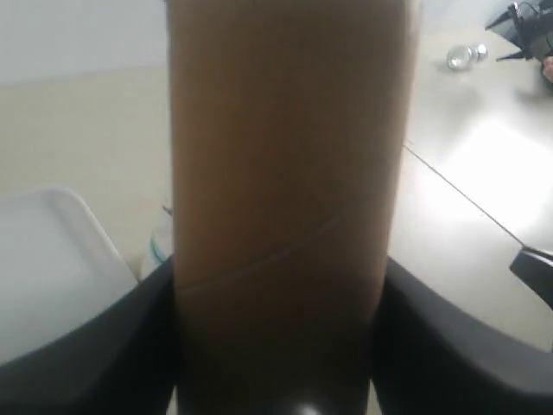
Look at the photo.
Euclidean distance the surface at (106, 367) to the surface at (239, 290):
2.7 cm.
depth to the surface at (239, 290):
8.2 cm.
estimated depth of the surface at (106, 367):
6.1 cm.
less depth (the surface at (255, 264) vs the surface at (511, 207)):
The surface at (255, 264).
